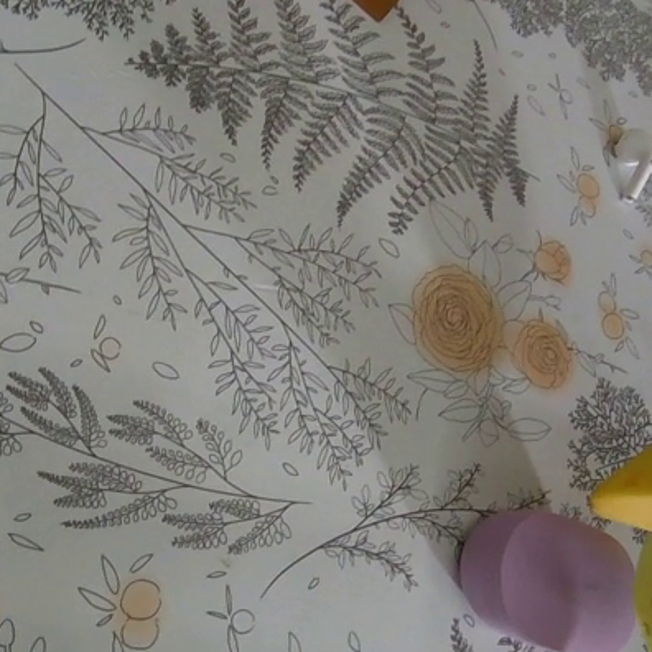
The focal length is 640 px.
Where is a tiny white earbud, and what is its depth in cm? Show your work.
Position in the image: (634, 165)
Edges: (636, 129), (636, 198)
Size in pixels = 198 - 129 = 69 px
Physical size: about 3.2 cm
Depth = focal length * physical size / size in pixels = 640 * 3.2 / 69 = 29.7 cm
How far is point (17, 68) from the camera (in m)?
0.18
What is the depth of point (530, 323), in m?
0.25
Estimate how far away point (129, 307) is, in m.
0.18
